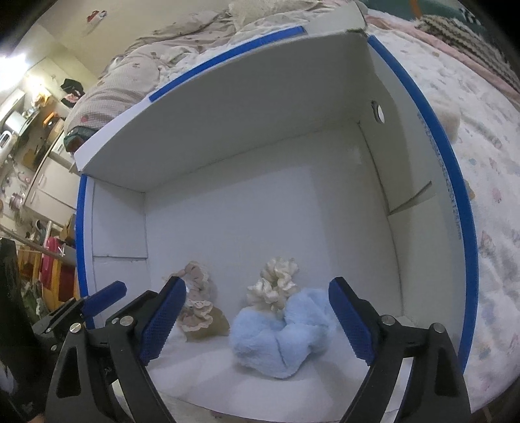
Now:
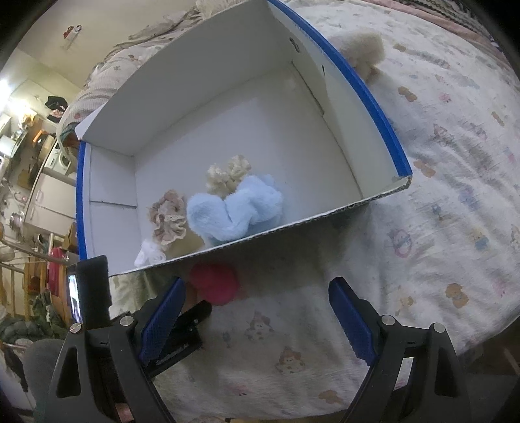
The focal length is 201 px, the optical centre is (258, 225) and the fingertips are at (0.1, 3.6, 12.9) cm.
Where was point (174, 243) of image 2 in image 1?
[197, 329]
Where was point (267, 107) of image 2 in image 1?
[325, 184]
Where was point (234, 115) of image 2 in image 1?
[280, 183]
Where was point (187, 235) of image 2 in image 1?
[213, 322]
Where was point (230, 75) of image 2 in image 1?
[283, 124]
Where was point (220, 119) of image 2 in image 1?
[261, 183]
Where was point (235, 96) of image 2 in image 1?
[283, 153]
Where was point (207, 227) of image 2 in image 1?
[258, 369]
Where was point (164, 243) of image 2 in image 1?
[186, 328]
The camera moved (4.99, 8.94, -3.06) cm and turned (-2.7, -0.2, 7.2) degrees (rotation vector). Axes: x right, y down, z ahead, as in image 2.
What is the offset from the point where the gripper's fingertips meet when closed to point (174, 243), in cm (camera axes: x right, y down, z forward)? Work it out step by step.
Match in image 1: (197, 329)
Lens distortion: too large to triangulate
Depth by eye ≈ 23.0 cm
Right of the camera ≈ -10.3 cm
Down from the camera ≈ 2.2 cm
Offset = (right, down, depth) - fingertips = (-10.3, 2.2, 23.0) - (0.1, 3.6, 12.9) = (-10.4, -1.4, 10.1) cm
Would the fingertips close on that exact spot? no
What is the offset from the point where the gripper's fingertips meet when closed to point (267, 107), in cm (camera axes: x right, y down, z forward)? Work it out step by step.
Match in image 1: (325, 184)
Lens distortion: too large to triangulate
Depth by eye ≈ 22.0 cm
Right of the camera ≈ 1.2 cm
Down from the camera ≈ -14.7 cm
Offset = (right, down, depth) - fingertips = (1.2, -14.7, 22.0) - (0.1, 3.6, 12.9) = (1.1, -18.3, 9.1) cm
Would the fingertips close on that exact spot? no
